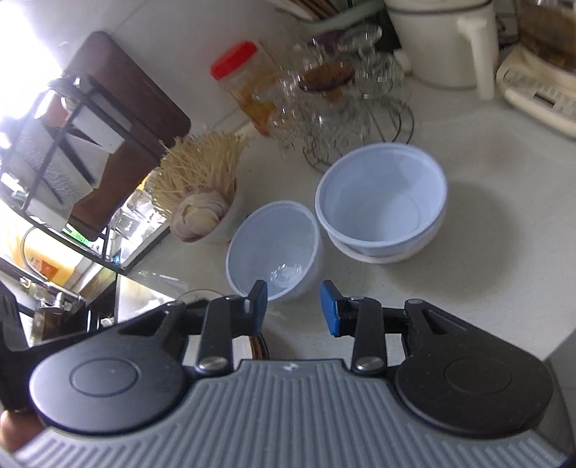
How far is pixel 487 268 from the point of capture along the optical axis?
197 mm

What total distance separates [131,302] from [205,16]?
1.905 feet

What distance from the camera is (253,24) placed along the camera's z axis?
39.6cm

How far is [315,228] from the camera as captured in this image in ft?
0.868

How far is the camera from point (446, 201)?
0.189 m

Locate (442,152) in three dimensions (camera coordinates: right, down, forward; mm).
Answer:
(184, -84, 280)

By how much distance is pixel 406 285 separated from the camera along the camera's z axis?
0.234 meters

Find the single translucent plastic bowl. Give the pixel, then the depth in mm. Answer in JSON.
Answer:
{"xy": [275, 248], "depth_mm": 331}

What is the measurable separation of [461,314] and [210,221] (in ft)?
0.959

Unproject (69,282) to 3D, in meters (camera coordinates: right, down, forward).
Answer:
(-0.810, 0.226, 0.703)

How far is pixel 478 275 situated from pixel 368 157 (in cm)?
16.3

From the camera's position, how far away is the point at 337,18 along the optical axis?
0.326m

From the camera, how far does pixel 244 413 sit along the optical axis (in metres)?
0.040

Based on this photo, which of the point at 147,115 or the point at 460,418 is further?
the point at 147,115

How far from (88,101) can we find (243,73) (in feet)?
0.837

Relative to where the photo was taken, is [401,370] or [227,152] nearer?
[401,370]

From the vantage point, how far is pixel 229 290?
0.344 meters

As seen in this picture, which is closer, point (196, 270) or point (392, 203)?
point (392, 203)
